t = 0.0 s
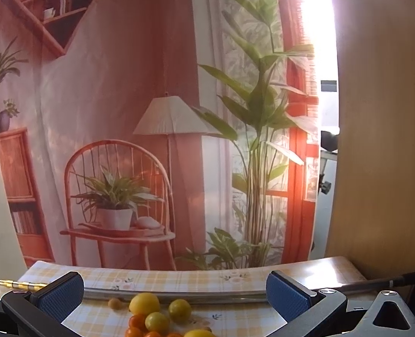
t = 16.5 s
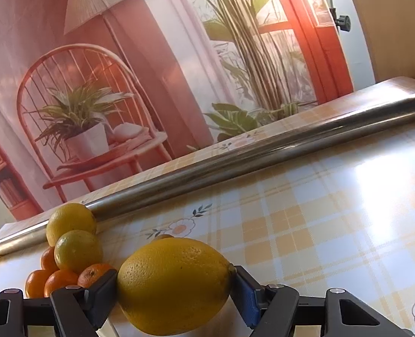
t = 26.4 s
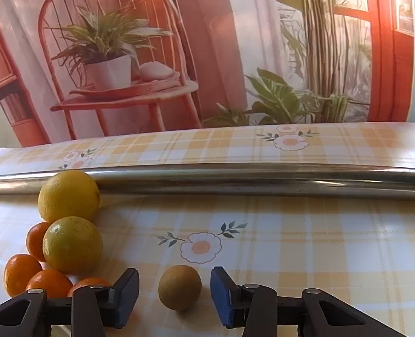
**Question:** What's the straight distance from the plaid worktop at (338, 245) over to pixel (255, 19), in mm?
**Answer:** I'd say 485 mm.

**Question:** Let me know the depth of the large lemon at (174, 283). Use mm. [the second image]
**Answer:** It's 111 mm away.

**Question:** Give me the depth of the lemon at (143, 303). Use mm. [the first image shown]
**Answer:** Around 495 mm.

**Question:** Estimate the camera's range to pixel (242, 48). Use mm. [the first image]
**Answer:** Looks like 818 mm.

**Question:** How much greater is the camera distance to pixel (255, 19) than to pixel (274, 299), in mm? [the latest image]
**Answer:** 426 mm, approximately.

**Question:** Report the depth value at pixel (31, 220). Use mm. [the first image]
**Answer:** The depth is 992 mm.

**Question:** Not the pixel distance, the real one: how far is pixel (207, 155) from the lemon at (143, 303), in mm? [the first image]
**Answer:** Best guess: 523 mm.

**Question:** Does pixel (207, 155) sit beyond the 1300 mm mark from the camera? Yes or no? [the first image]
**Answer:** No

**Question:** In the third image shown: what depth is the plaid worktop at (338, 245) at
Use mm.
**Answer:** It's about 182 mm away.

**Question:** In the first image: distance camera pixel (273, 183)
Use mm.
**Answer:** Approximately 904 mm.

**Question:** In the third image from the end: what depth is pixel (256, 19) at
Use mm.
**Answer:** Depth: 793 mm.

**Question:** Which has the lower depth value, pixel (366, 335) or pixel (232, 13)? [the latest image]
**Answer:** That's pixel (366, 335).

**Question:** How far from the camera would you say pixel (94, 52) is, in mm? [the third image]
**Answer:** Estimated at 629 mm.

